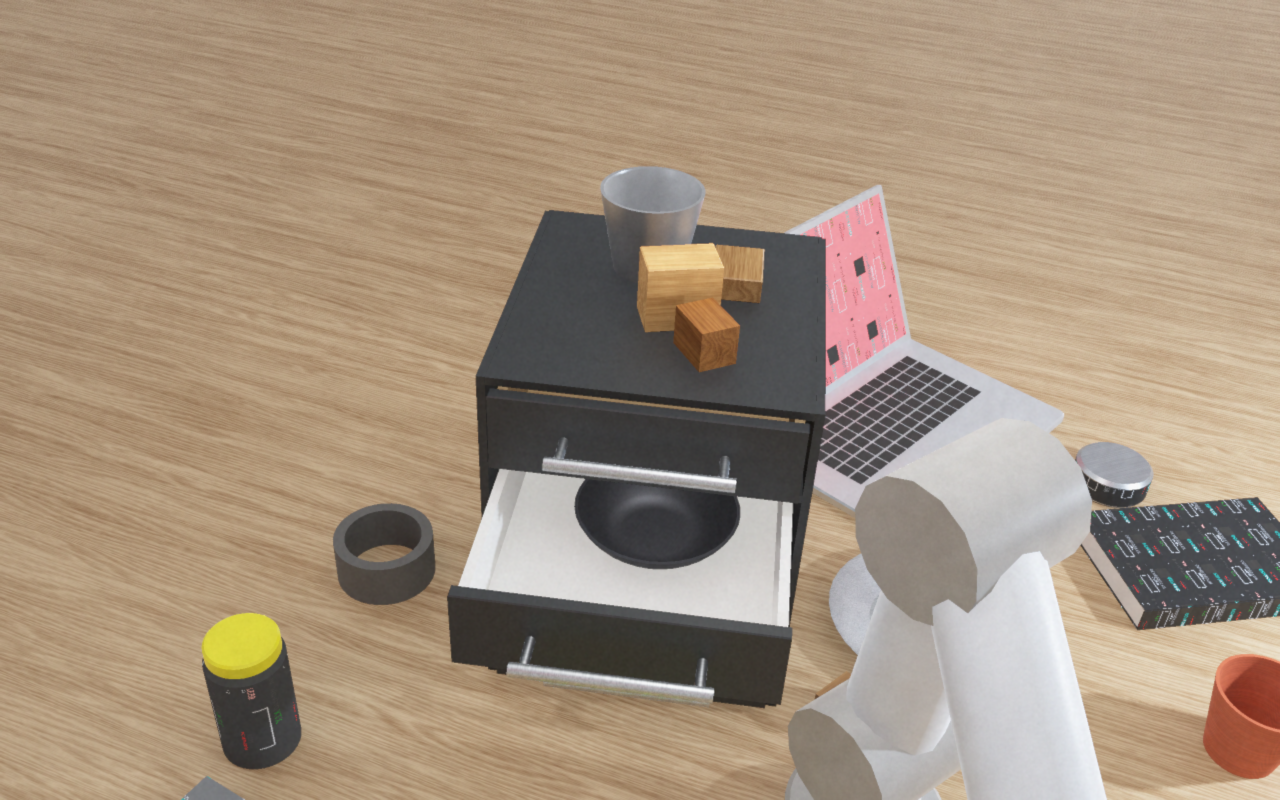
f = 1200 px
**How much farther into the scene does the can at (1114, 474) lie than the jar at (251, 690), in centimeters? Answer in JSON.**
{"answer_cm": 39}

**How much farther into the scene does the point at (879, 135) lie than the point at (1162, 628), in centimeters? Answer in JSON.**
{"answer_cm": 98}

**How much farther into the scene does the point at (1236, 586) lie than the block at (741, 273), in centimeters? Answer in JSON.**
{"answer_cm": 19}

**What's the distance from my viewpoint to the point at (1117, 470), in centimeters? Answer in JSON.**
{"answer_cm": 136}

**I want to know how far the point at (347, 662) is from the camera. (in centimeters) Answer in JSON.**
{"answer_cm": 113}

